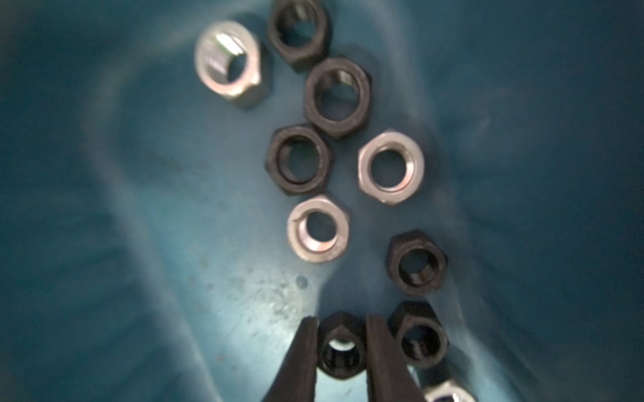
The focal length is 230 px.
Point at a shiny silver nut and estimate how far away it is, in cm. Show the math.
Pixel: (226, 41)
Endpoints: (213, 90), (256, 37)
Apparent size = √((256 - 213)² + (90 - 37)²) = 68 px
Real size ≈ 2.5 cm
Distance = focal length × real size / apparent size = 230 × 2.5 / 68 = 8.5 cm
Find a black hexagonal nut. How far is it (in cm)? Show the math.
Pixel: (419, 282)
Endpoints: (394, 282), (435, 245)
Apparent size = √((435 - 394)² + (282 - 245)²) = 55 px
Real size ≈ 2.0 cm
Distance = focal length × real size / apparent size = 230 × 2.0 / 55 = 8.4 cm
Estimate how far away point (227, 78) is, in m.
0.094
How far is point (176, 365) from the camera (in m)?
0.112
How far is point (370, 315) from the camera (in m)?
0.091
